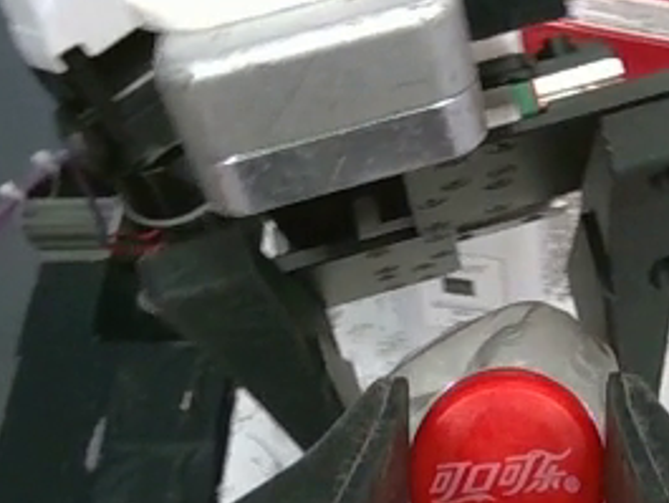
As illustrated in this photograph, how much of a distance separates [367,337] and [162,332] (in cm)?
11.9

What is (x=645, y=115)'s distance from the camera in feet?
0.60

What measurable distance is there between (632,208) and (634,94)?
24 millimetres

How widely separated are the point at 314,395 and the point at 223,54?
10.7 centimetres

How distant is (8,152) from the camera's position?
27.37 inches

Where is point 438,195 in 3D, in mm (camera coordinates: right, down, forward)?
(22, -12, 212)

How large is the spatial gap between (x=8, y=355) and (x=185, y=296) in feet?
1.46

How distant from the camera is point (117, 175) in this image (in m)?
0.57

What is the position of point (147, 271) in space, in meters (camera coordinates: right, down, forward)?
(-0.034, 0.004, 0.192)

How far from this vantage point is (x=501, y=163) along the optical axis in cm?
20.2

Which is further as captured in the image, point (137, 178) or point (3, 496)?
point (137, 178)

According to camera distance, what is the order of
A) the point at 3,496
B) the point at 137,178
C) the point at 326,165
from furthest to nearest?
the point at 137,178, the point at 3,496, the point at 326,165

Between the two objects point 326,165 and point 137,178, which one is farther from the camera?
point 137,178

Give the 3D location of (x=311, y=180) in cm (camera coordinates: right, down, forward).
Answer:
(-0.3, -1.0, 14.2)

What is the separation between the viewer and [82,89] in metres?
0.52

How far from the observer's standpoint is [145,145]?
1.782 ft

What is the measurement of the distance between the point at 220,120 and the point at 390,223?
0.335 ft

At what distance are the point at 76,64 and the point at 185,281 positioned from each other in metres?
0.35

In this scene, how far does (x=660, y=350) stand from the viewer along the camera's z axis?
0.732ft

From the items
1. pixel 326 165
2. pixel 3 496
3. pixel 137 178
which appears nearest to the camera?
pixel 326 165

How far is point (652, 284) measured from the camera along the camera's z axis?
0.21 meters

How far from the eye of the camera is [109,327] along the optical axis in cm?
60.1
